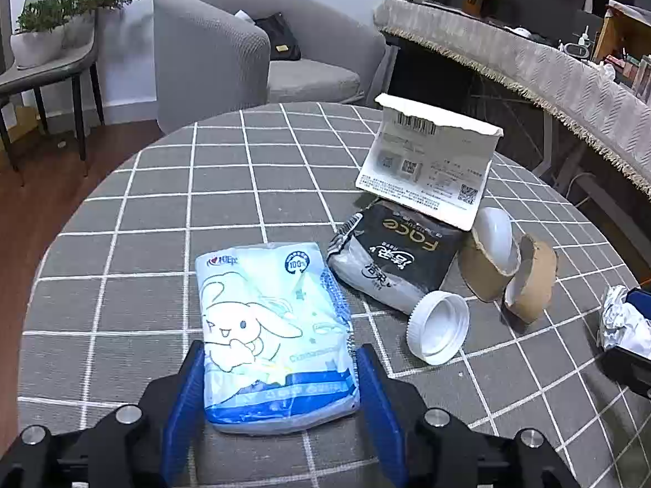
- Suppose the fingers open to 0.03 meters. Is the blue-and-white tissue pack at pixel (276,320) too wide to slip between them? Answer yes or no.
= yes
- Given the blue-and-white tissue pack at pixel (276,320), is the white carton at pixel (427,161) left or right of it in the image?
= right
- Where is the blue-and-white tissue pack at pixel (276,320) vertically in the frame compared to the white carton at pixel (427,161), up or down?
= down
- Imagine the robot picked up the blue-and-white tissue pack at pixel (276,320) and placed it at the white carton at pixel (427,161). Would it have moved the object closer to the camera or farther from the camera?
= farther
